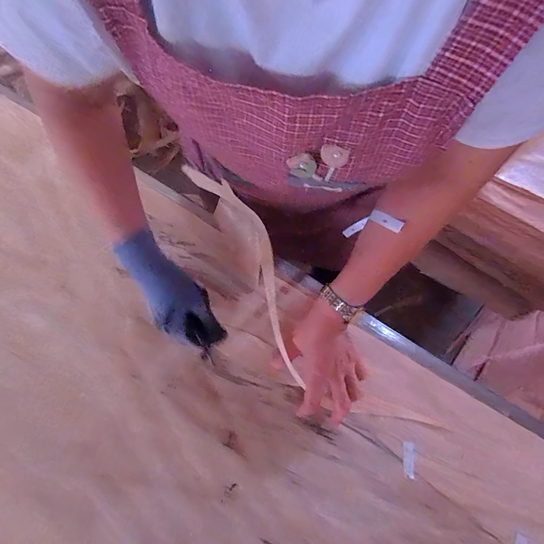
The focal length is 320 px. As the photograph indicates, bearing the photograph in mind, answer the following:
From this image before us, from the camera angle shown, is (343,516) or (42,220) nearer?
(343,516)

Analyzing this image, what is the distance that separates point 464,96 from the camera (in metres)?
0.18

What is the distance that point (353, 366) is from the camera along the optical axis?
0.43m

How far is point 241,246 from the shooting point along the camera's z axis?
520 mm

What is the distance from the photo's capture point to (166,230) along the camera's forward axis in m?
0.52

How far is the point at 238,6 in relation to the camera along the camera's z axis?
18.0cm

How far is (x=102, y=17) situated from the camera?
20.0 cm

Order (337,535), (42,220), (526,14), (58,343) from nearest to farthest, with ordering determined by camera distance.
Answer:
1. (526,14)
2. (337,535)
3. (58,343)
4. (42,220)

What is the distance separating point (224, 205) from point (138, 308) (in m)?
0.22

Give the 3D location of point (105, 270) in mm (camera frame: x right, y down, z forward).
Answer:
(-269, -2, 494)

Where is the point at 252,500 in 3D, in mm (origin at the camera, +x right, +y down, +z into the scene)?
(-29, 308, 434)

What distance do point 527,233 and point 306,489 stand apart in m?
1.03

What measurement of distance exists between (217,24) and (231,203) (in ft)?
1.11

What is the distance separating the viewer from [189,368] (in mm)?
459

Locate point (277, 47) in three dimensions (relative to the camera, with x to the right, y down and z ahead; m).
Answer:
(0.003, -0.141, 0.195)

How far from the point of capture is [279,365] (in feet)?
1.50

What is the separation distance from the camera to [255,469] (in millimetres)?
442

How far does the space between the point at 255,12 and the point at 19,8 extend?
0.567 feet

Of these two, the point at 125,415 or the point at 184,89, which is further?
the point at 125,415

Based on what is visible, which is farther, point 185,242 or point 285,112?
point 185,242

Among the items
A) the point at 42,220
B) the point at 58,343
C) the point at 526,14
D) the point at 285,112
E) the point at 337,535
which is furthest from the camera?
the point at 42,220

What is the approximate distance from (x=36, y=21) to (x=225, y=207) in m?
0.34

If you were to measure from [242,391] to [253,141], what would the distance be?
1.121 feet
